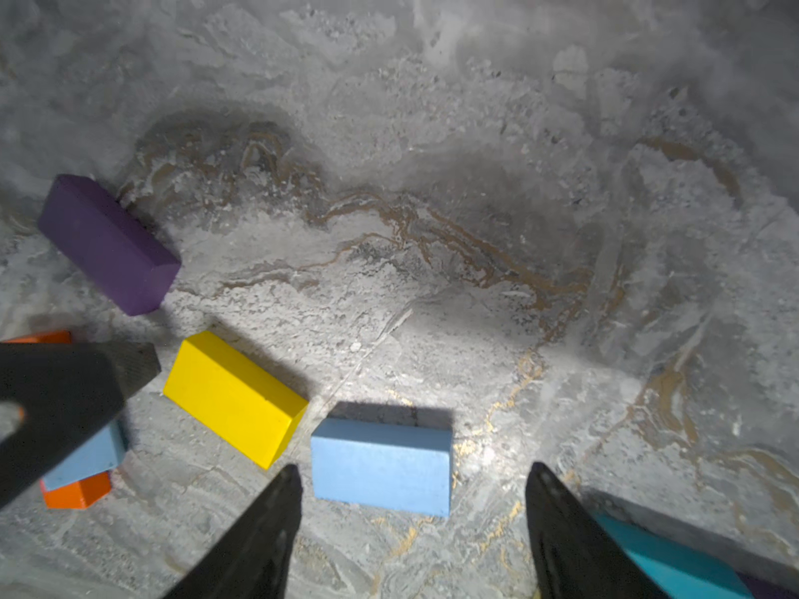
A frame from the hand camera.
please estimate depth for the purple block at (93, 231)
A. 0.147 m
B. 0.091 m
A
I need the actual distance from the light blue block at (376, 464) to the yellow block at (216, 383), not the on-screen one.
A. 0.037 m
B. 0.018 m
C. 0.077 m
C
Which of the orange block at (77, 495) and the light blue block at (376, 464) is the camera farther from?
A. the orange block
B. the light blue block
A
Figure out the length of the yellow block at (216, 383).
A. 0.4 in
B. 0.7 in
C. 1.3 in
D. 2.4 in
D
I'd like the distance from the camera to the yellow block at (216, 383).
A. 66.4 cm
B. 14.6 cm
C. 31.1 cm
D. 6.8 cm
B
